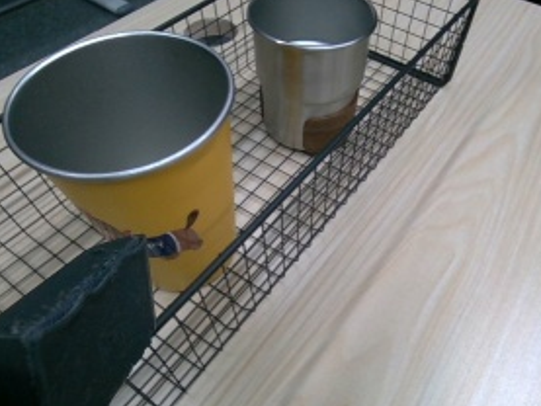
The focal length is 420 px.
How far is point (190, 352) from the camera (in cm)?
21.7
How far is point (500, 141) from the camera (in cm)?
31.7
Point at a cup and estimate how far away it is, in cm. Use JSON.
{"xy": [116, 120], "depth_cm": 20.8}
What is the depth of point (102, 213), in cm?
15.8
